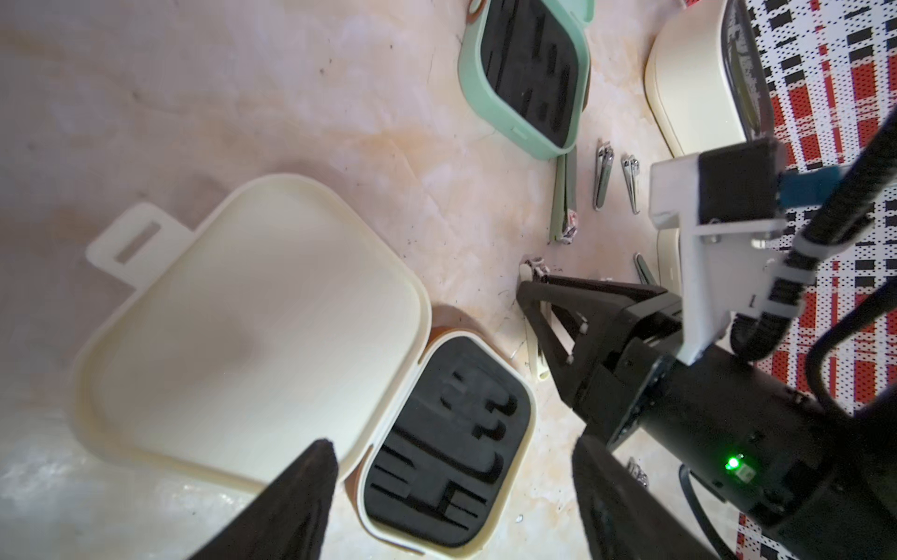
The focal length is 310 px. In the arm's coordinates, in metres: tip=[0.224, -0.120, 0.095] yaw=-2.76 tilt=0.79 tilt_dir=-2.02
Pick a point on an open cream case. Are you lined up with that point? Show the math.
Open cream case: at (271, 339)
Going straight down, the gripper lands at: (352, 383)
Gap right in the image ≈ -0.037 m
Gap up in the image ≈ 0.026 m
Image right, in the arm's axes = (cos(yaw), sin(yaw)) = (cos(-2.76), sin(-2.76)) = (-0.928, -0.372)
Image up, in the arm's axes = (-sin(yaw), cos(yaw)) = (0.372, -0.928)
Move = gap right · image right + gap up · image up = -0.037 · (-0.928, -0.372) + 0.026 · (0.372, -0.928) = (0.044, -0.010) m
Goal = tip + move = (0.224, -0.120) + (0.044, -0.010) = (0.268, -0.130) m
Distance to move = √(0.044² + (-0.010)²) = 0.045 m
Lined up (within 0.02 m)? 0.045 ≥ 0.02, so no
